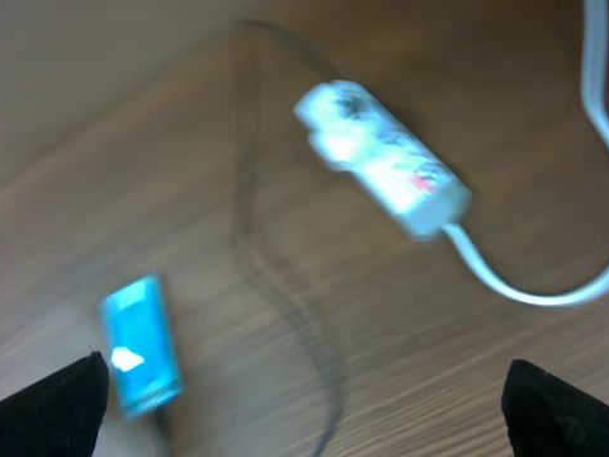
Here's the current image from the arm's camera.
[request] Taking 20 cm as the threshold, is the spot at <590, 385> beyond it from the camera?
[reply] Yep.
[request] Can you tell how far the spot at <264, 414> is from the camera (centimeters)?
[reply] It's 41.5 cm away.
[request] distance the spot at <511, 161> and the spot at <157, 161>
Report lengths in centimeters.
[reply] It's about 43.2 cm.
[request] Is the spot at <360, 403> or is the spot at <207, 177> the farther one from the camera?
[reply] Looks like the spot at <207, 177>.
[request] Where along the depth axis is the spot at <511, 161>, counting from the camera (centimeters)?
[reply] Depth: 41.6 cm.
